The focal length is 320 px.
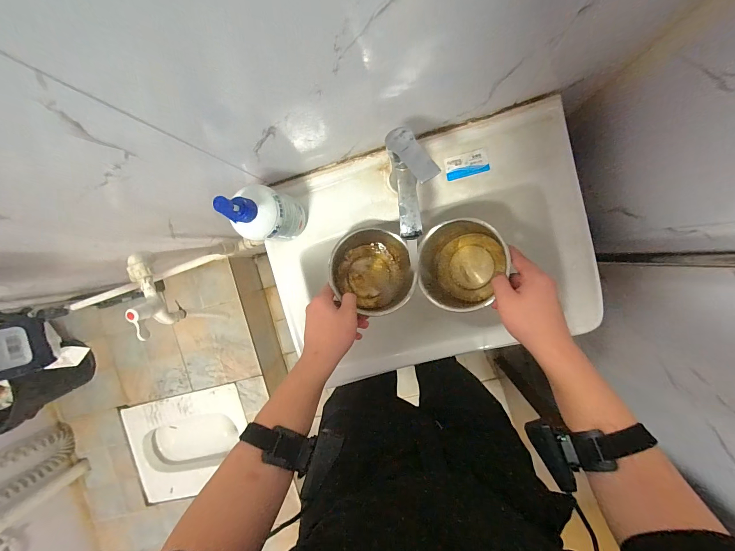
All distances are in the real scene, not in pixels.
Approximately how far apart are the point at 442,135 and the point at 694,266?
0.386 m

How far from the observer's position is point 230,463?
33.3cm

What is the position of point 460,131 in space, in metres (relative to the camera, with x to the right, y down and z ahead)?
(0.141, -0.220, 0.490)

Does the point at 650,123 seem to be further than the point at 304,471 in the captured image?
Yes

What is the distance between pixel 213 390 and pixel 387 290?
100.8 cm

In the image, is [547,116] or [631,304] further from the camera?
[631,304]

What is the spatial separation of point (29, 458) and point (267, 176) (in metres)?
1.495

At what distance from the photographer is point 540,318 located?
1.239ft

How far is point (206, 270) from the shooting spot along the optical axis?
119.6cm

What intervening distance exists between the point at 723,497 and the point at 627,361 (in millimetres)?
221

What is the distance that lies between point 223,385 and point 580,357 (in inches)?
47.20

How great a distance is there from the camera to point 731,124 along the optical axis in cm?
34.3

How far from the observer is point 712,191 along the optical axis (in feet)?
1.251

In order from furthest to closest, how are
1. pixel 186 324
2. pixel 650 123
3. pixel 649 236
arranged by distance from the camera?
1. pixel 186 324
2. pixel 649 236
3. pixel 650 123

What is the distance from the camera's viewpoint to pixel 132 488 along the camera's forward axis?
4.223ft

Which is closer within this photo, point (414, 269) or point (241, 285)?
point (414, 269)

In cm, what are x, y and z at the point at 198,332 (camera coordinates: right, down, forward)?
(-63.7, 21.4, 121.2)

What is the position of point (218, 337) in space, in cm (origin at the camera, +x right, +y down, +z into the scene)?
(-55.7, 23.3, 120.6)

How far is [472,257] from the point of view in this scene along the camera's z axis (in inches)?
20.76

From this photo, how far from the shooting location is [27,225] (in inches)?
32.30

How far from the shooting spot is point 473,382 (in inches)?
34.70

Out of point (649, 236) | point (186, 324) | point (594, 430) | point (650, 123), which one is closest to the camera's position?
point (594, 430)

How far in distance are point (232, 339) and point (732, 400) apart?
1245mm
